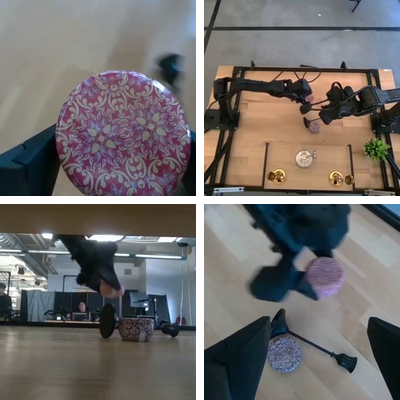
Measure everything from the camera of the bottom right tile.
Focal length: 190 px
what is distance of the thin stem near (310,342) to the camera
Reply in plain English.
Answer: About 38.9 cm from the camera.
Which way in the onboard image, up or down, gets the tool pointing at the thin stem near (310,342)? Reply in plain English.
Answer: Go down to aim at the thin stem near (310,342).
